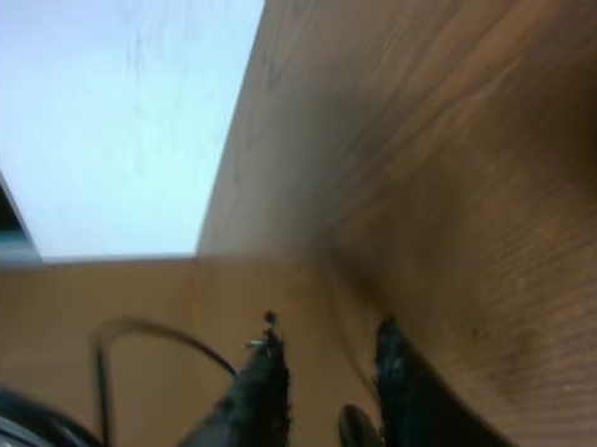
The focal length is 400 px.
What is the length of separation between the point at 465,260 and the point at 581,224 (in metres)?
0.057

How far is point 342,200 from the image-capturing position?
0.304 meters

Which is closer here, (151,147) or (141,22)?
(141,22)

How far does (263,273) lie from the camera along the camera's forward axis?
0.496m

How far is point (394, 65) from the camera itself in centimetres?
24.0

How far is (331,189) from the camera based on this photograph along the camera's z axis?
0.322 metres

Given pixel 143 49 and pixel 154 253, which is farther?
pixel 154 253

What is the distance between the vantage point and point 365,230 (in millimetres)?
272

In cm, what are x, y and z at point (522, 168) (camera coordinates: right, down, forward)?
(9.1, -2.2, 15.8)

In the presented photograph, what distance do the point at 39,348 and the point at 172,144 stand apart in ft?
1.825

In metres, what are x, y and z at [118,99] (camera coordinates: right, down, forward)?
(-0.254, -0.176, 0.581)

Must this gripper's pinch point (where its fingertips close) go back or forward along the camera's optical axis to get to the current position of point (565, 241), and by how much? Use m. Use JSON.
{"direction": "forward", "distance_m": 0.047}

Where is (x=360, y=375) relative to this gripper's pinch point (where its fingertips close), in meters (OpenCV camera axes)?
(0.039, 0.072, 0.184)

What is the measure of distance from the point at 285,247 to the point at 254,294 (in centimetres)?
13.9

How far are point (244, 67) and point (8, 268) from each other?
29.51 inches

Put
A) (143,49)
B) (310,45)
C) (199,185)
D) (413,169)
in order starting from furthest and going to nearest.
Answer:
(199,185) → (143,49) → (310,45) → (413,169)

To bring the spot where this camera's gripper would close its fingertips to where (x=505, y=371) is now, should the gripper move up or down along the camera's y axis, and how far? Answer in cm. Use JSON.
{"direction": "down", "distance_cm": 2.8}

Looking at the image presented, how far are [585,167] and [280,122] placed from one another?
336mm

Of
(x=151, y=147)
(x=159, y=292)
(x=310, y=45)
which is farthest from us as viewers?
(x=159, y=292)

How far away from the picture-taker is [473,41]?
0.183 meters

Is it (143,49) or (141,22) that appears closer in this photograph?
(141,22)

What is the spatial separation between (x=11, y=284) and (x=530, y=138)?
1062 millimetres

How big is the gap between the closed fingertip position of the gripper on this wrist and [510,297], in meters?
0.109

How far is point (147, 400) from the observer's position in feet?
2.943

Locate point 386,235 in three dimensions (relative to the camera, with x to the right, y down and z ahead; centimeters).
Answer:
(5.5, 0.7, 25.0)

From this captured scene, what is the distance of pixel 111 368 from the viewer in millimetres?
902

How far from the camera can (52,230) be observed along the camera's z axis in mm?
875
